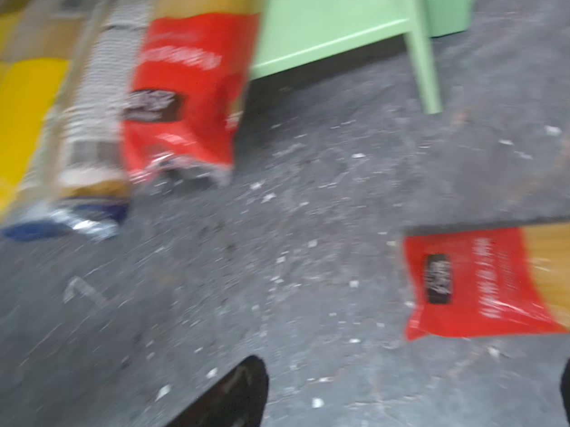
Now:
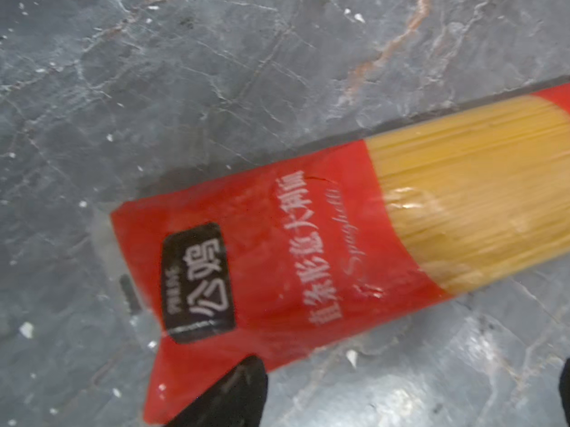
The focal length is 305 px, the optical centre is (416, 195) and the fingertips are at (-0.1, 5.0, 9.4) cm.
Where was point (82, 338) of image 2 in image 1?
[372, 294]
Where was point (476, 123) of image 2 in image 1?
out of view
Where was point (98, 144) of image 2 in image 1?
[392, 207]
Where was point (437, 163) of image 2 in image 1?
[565, 248]
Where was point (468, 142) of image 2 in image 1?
out of view
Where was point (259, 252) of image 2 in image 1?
[463, 271]
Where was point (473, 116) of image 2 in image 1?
out of view
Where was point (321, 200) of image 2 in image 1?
[496, 255]
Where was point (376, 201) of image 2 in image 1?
[525, 261]
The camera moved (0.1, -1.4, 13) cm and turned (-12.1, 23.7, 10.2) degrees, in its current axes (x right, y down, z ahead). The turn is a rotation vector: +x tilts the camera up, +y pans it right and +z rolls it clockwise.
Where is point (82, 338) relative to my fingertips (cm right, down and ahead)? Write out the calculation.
Match in image 1: (372, 294)
Lens distortion: small
Without the rotation = (372, 294) rotated by (12.1, -23.7, -10.2) degrees = (249, 254)
Parallax in x = 249 - 82 = 167 px
Pixels from centre = 249 - 416 = -167 px
Depth = (focal length * move right - pixels from centre * move ahead) / parallax = (305 * 0.1 - (-167) * 13) / 167 = (30.5 - (-2171)) / 167 = 2201.5 / 167 = 13.2 cm
Right of the camera: about -14.5 cm
Down from the camera: about 5.8 cm
From the fingertips = (right, down, depth) - fingertips = (-14.5, 5.8, 13.2) - (-0.1, 5.0, 9.4) = (-14.4, 0.8, 3.8) cm
Is that point where the fingertips would close? no
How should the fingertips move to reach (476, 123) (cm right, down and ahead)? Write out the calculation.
Match in image 1: out of view, so can't triangulate
Depth by eye: about 15.6 cm
Right of the camera: about 3.1 cm
Down from the camera: about -3.5 cm
From the fingertips = (right, down, depth) - fingertips = (3.1, -3.5, 15.6) - (-0.1, 5.0, 9.4) = (3.2, -8.5, 6.2) cm
Is that point where the fingertips would close? no
